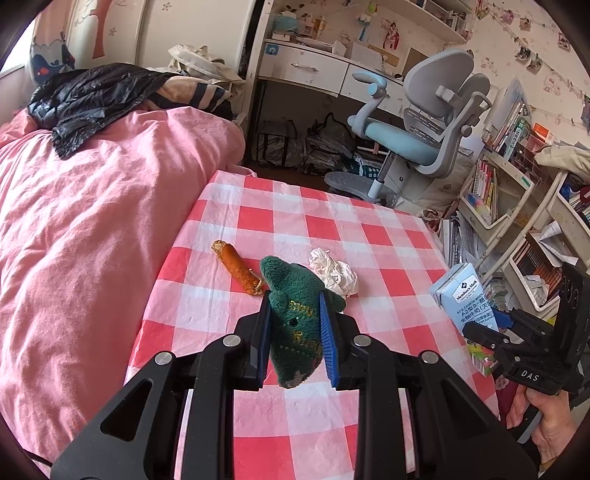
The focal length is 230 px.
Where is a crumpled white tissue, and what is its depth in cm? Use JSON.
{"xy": [334, 271], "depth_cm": 29.1}
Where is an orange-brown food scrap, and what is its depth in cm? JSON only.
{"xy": [238, 268], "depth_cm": 26.9}
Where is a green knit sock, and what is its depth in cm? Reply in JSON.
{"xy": [295, 318], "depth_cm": 10.3}
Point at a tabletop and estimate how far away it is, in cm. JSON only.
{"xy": [387, 236], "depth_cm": 42.3}
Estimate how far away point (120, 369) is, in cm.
14.7
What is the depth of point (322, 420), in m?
0.171
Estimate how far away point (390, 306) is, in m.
0.301
